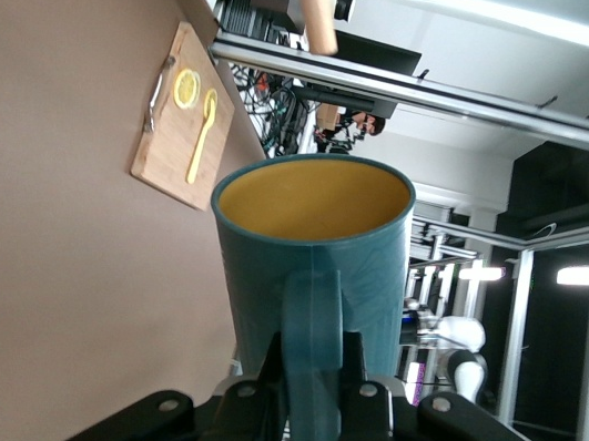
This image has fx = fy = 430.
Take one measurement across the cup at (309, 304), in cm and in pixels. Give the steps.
Physical size: about 6.8 cm
Endpoints: (231, 304), (402, 304)
Size in pixels = 402 - 231 = 171 px
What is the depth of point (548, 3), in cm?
273.5
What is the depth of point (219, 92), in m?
0.821
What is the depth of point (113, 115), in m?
0.519
